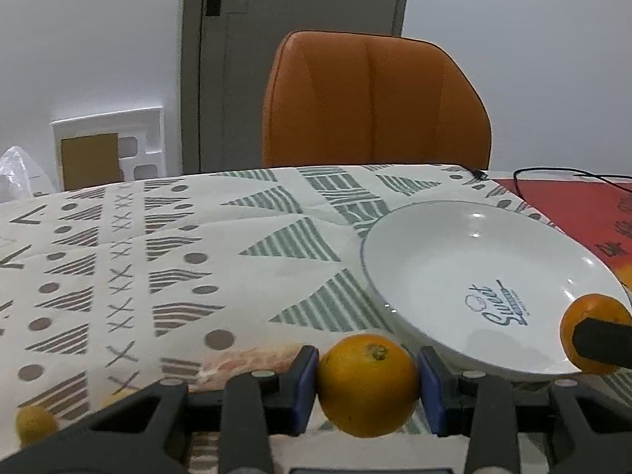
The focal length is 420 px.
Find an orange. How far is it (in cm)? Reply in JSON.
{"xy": [366, 377], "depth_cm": 12.4}
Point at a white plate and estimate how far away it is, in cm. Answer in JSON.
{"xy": [485, 280], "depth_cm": 33.4}
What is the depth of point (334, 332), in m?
0.265
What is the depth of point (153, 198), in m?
0.387
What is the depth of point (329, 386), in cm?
12.7
